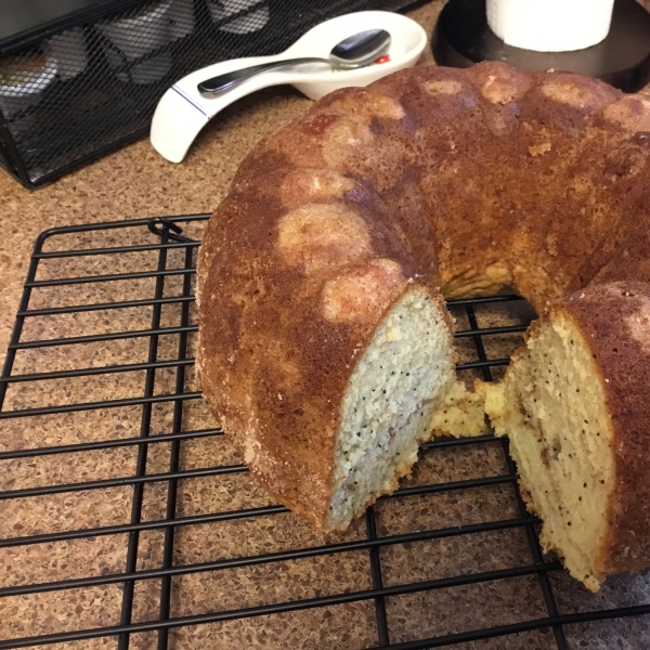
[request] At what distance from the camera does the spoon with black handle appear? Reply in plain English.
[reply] Looks like 81.1 centimetres.
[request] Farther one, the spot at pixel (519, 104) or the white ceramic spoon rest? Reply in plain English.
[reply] The more distant is the white ceramic spoon rest.
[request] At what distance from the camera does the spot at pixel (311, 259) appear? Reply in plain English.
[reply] Roughly 58.1 centimetres.
